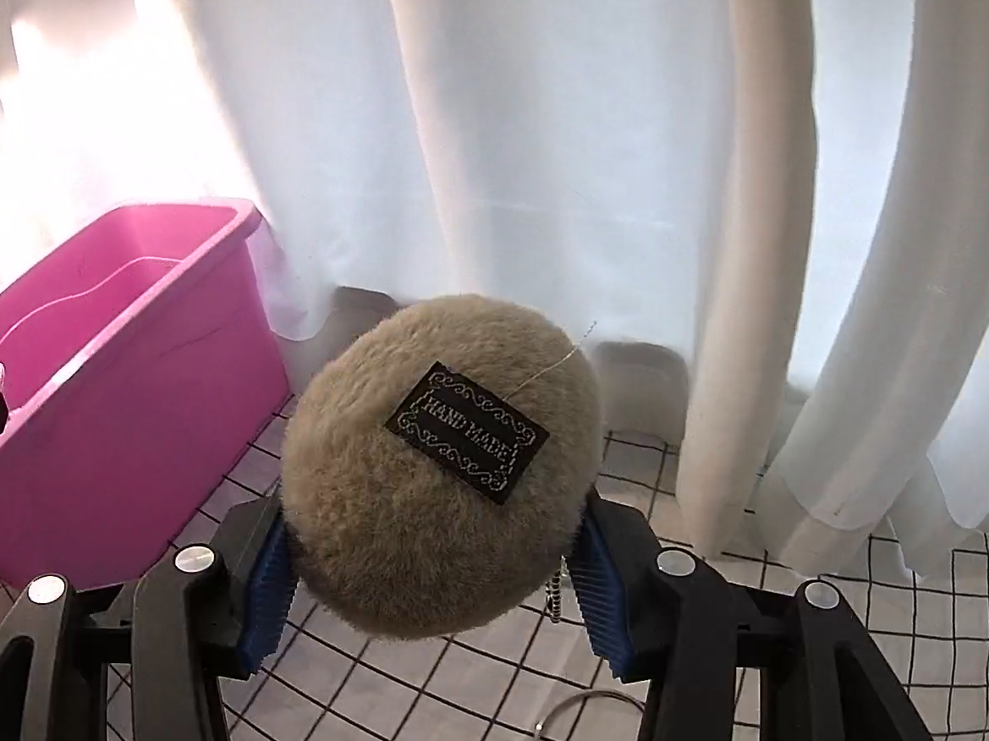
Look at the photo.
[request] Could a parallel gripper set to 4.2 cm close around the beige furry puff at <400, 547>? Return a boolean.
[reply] false
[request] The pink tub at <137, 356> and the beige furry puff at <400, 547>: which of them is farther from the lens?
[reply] the pink tub
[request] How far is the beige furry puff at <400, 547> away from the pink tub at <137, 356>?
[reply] approx. 0.289 m
